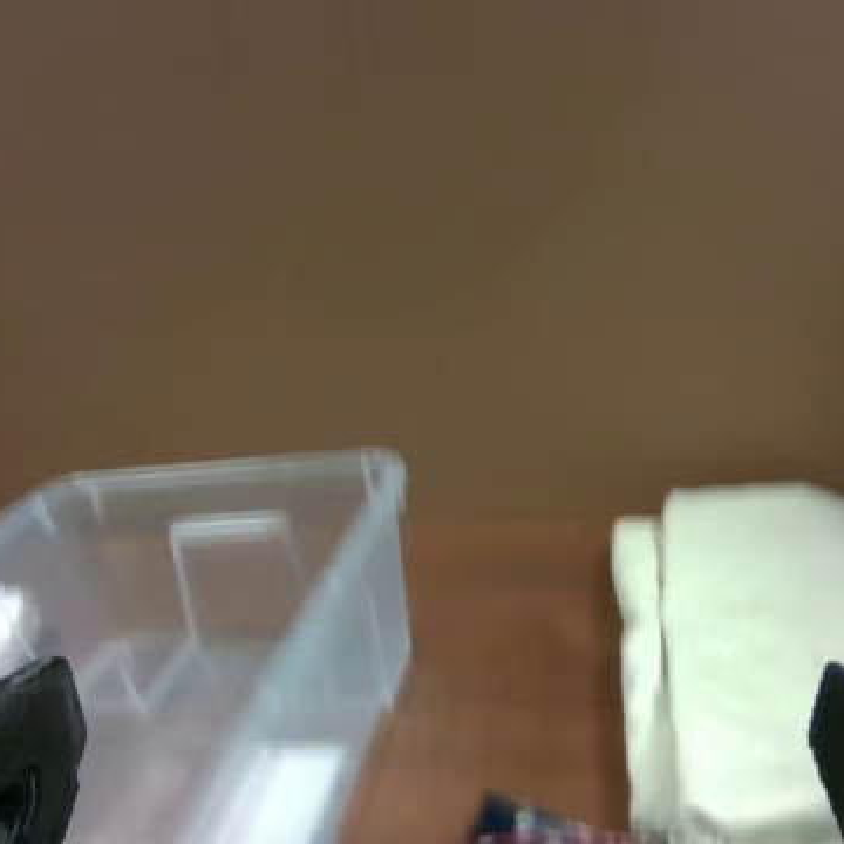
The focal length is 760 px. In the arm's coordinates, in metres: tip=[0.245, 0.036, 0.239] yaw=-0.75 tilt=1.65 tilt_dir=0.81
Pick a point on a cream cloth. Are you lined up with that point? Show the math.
Cream cloth: at (779, 634)
Where the gripper would land if lowered straight down: below the picture
Gap right in the picture ~ 0.138 m
Gap up in the picture ~ 0.274 m
Picture right, in the arm's axes = (cos(yaw), sin(yaw)) = (cos(-0.75), sin(-0.75)) = (0.732, -0.682)
Picture up, in the arm's axes = (-sin(yaw), cos(yaw)) = (0.682, 0.732)
Move = gap right * picture right + gap up * picture up = 0.138 * (0.732, -0.682) + 0.274 * (0.682, 0.732) = (0.288, 0.106) m
New position = tip + move = (0.245, 0.036) + (0.288, 0.106) = (0.533, 0.142) m
Distance to move = sqrt(0.288**2 + 0.106**2) = 0.307 m
Lined up (within 0.02 m)? 0.307 >= 0.02, so no
